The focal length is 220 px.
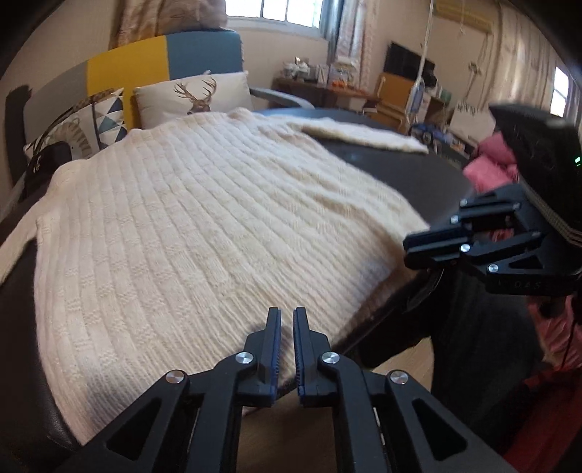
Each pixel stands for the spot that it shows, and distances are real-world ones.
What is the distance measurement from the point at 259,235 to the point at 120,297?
0.409ft

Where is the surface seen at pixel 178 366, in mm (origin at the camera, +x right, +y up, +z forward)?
(-65, -67, 110)

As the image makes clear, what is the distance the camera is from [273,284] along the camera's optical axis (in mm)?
156

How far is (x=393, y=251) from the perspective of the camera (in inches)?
7.17

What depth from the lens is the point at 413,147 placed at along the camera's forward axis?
1.427 ft

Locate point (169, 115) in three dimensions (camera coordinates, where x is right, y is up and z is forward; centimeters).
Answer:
(-45.7, 54.0, 66.3)

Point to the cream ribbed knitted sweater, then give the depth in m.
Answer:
[188, 218], 0.192 m

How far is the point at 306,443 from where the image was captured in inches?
19.02

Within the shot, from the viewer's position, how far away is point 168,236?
0.176 m

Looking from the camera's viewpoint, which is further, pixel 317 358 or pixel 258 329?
pixel 258 329

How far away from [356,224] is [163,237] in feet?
0.573

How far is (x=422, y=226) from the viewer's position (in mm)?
213

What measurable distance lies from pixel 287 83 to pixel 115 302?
1.501m

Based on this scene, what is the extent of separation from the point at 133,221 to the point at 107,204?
68 millimetres

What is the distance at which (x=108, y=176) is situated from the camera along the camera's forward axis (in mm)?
243

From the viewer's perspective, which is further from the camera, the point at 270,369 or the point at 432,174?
the point at 432,174

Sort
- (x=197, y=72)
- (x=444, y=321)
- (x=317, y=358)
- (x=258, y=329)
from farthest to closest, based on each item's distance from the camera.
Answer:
(x=197, y=72)
(x=444, y=321)
(x=258, y=329)
(x=317, y=358)

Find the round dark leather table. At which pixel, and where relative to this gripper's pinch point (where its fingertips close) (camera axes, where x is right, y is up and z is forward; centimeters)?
[418,167], offset (26.9, 21.1, 24.4)

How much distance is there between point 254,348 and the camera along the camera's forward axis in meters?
0.093
